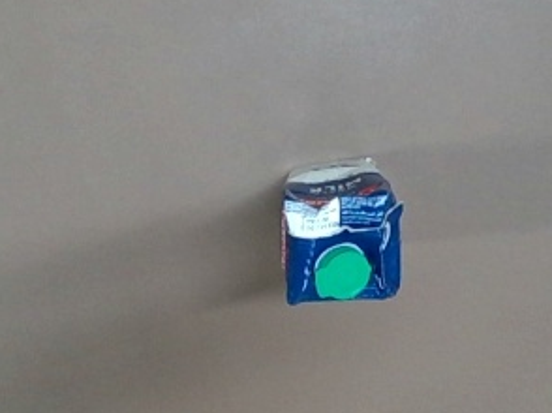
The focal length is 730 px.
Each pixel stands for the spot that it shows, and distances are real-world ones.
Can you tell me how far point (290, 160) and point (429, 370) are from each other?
22.6 centimetres

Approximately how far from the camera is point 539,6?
59.7cm

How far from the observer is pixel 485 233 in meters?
0.629

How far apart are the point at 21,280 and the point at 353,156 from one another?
1.019 feet

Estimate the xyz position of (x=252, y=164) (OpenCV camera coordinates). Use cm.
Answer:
(-2.0, -3.6, 62.3)

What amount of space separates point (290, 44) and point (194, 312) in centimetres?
24.7

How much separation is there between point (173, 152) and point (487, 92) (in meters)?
0.271

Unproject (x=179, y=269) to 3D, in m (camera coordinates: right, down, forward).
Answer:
(-0.084, 0.055, 0.639)

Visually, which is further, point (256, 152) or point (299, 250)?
point (256, 152)

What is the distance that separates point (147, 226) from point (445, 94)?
10.99 inches

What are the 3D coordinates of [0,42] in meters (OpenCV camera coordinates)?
(-0.231, -0.138, 0.609)

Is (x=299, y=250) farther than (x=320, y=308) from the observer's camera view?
No

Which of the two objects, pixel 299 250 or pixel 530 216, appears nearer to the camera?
pixel 299 250

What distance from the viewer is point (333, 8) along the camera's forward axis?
600mm

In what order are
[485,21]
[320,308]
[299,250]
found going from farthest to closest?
[320,308], [485,21], [299,250]

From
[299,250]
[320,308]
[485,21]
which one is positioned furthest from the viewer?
[320,308]

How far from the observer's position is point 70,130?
24.45 inches

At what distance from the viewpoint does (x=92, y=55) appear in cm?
61.0

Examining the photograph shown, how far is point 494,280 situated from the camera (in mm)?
636

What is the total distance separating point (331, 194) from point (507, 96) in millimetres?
243

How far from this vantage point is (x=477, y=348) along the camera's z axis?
646 millimetres

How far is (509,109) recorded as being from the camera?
0.611 metres

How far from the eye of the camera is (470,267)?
2.081ft
